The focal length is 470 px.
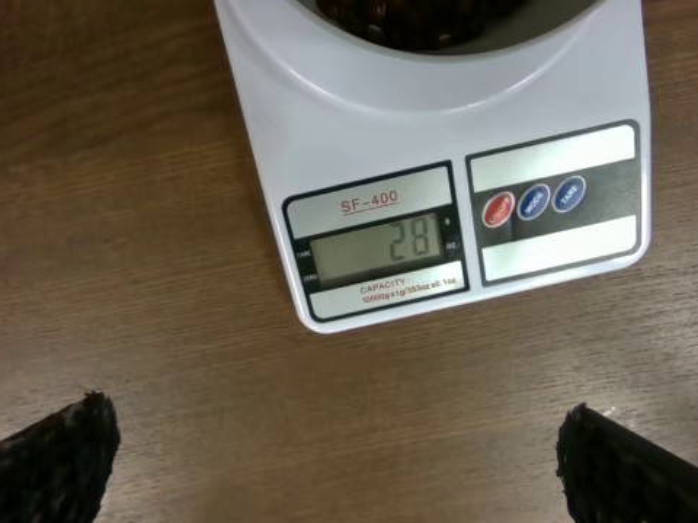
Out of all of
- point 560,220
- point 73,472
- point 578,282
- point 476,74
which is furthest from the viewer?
point 578,282

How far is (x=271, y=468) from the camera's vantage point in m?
0.234

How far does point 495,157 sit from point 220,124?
115 millimetres

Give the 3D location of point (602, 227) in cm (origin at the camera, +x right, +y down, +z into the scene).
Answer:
(10.5, -1.4, 19.4)

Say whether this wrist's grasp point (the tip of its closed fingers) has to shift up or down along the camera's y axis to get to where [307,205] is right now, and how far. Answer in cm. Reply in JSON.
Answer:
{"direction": "up", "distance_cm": 5.6}

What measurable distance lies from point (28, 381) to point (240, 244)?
12.4 centimetres

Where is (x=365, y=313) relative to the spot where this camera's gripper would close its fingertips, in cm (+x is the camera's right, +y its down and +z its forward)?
(0.8, -1.2, 10.7)

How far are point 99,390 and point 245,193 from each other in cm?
11.9

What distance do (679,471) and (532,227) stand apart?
13.6cm

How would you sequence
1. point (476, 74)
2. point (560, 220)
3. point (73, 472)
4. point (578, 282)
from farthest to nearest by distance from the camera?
point (578, 282) > point (560, 220) > point (476, 74) > point (73, 472)

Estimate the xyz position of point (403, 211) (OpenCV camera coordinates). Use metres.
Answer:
(0.022, -0.020, 0.189)

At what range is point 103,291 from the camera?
0.216 m

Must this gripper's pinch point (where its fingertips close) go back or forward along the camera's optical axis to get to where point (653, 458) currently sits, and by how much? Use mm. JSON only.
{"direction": "back", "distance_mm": 22}

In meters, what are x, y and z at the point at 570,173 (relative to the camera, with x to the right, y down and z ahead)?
(0.088, -0.035, 0.187)

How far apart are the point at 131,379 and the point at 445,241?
0.526ft

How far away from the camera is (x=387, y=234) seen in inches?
7.56

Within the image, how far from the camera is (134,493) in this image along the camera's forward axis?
9.31 inches

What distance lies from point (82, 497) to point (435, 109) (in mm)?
157

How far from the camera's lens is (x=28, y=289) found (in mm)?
215

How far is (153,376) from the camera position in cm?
22.4

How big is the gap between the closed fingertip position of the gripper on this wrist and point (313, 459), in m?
0.153

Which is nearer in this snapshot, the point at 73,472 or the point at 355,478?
the point at 73,472

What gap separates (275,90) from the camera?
0.173 metres

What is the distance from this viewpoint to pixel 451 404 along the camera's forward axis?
0.228 metres

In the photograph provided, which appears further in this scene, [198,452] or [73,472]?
[198,452]

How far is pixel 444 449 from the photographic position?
0.233m
